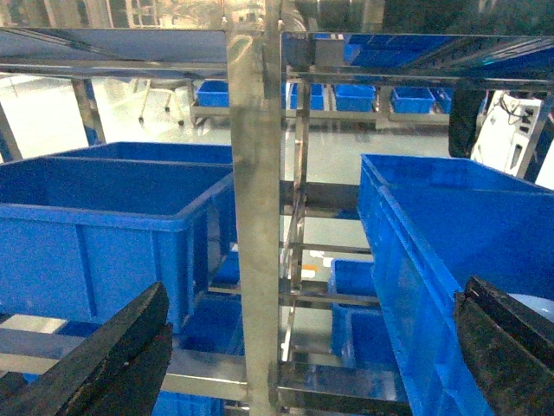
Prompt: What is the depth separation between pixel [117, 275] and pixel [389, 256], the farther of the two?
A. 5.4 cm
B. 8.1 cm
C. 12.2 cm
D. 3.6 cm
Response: B

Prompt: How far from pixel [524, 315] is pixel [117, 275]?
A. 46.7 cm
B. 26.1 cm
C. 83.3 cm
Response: A

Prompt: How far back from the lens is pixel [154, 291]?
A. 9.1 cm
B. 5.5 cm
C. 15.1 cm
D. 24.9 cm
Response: A

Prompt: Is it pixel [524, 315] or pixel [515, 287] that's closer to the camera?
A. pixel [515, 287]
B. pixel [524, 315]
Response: B

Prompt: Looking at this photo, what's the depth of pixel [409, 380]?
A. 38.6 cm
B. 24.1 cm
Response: A

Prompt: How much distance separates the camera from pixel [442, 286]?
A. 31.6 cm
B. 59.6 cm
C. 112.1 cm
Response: A

